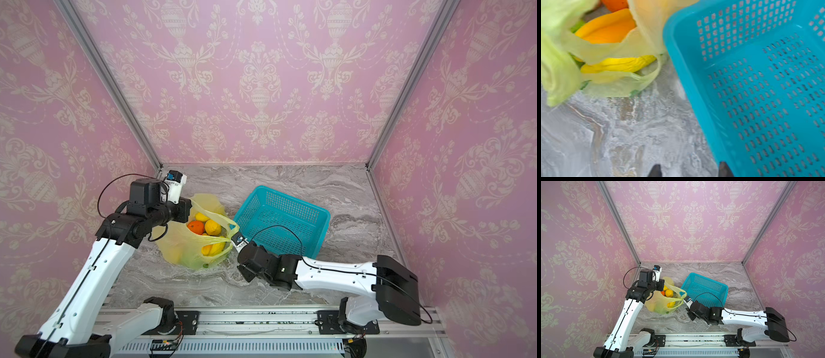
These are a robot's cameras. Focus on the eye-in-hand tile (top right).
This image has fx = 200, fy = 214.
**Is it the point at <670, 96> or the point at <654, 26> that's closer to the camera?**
The point at <654, 26>

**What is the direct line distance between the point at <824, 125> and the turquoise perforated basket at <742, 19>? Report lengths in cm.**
17.6 centimeters

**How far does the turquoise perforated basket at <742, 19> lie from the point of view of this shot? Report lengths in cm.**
28.1 centimeters

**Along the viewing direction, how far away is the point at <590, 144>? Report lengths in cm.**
31.3 centimeters

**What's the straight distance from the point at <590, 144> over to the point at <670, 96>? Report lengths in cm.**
13.1 centimeters

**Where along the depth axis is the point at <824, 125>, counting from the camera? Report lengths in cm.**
28.3 centimeters

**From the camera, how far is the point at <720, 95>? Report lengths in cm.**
31.2 centimeters

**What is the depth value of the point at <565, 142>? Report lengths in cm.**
31.8 centimeters

